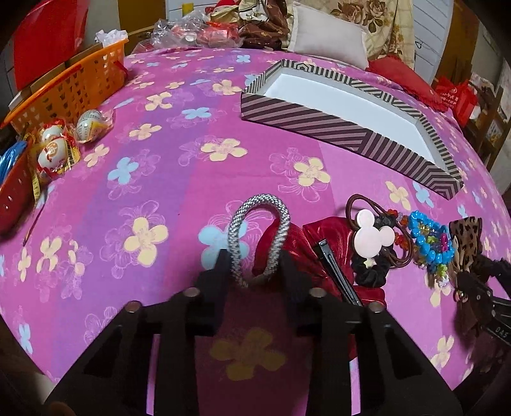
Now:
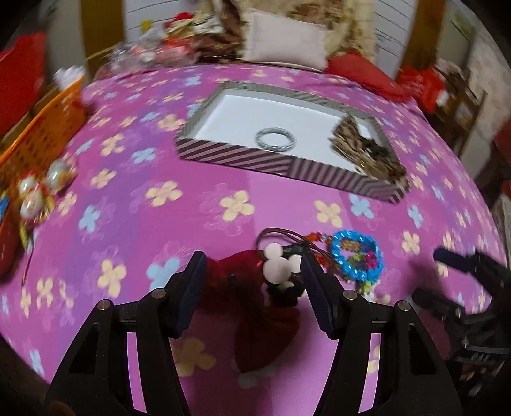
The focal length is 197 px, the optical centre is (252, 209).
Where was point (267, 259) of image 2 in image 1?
[358, 228]
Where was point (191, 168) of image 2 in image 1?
[256, 129]
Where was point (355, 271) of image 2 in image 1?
[433, 253]
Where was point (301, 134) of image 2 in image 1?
[361, 119]
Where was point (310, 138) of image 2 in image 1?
[371, 123]
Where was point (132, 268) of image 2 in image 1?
[176, 230]
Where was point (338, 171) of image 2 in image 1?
[408, 153]
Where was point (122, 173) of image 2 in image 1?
[169, 127]
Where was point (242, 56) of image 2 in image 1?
[286, 47]
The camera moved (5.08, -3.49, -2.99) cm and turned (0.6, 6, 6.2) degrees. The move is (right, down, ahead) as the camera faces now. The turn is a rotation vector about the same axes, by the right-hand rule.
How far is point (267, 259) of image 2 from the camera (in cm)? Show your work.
In image 1: (358, 228)
Lens distortion: too large to triangulate
Depth by eye ≈ 16.5 cm
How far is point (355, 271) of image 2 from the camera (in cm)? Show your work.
In image 1: (433, 253)
Lens distortion: too large to triangulate
Depth by eye ≈ 15.7 cm
